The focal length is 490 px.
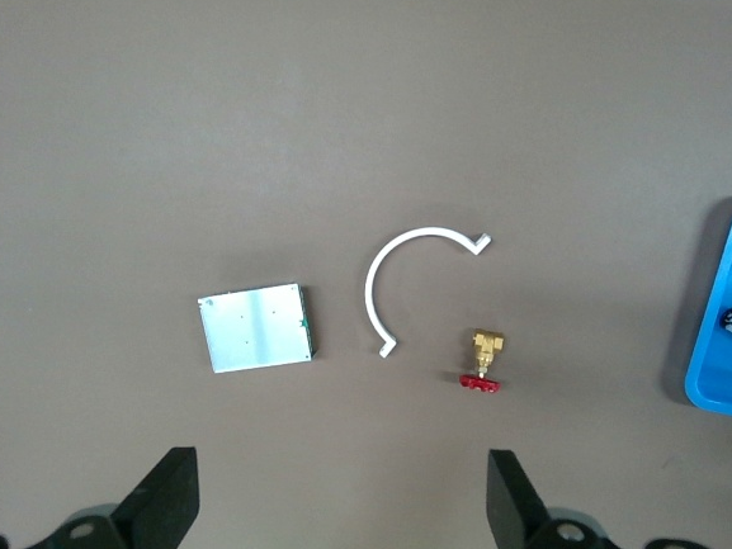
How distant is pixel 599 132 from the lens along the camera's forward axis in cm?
58.6

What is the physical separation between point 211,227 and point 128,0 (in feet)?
0.956

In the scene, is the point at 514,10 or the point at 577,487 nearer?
the point at 514,10

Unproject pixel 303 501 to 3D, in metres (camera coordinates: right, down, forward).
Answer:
(-0.087, 0.319, 0.679)

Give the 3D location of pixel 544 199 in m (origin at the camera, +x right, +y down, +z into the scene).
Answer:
(0.220, -0.091, 0.602)

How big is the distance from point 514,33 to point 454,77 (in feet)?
0.276

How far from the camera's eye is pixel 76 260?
2.171ft

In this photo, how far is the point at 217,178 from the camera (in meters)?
0.632

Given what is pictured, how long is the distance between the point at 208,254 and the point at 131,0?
322 millimetres

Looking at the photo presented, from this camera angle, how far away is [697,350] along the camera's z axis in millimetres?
574

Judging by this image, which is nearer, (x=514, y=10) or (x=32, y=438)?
(x=514, y=10)

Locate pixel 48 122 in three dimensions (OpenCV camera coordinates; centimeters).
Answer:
(-40.9, -19.6, 64.1)

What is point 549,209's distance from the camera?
60.2 cm

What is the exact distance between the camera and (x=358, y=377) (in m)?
0.650

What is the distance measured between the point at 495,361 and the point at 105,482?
0.579m

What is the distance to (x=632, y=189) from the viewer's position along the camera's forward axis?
591mm

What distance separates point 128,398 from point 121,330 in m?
0.098

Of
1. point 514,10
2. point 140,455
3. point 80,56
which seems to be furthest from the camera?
point 140,455

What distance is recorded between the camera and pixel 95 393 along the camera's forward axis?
2.245 feet

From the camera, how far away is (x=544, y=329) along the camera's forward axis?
0.621 metres

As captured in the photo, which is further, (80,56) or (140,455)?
(140,455)

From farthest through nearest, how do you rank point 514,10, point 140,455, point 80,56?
point 140,455 > point 80,56 > point 514,10

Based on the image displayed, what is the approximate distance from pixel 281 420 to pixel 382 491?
6.74 inches
